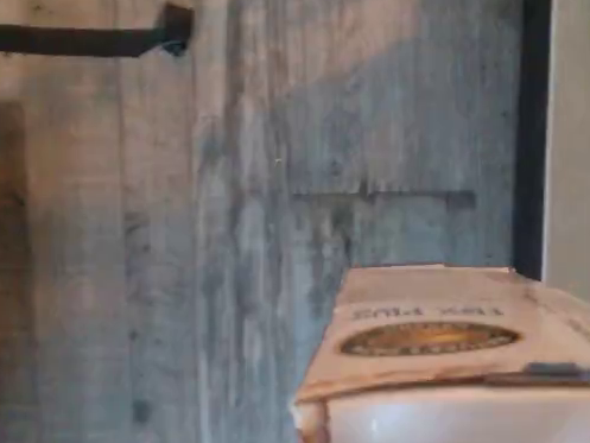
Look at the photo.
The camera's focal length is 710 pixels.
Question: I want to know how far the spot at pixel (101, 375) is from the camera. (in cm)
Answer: Estimated at 51.9 cm.

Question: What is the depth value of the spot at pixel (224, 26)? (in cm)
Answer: Its depth is about 50.5 cm.

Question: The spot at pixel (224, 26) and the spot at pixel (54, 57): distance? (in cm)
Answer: Looks like 12.0 cm.

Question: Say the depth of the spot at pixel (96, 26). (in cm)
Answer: Roughly 50.9 cm.

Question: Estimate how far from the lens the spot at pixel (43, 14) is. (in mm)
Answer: It's 510 mm away.

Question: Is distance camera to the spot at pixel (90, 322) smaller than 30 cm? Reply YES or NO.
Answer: NO.

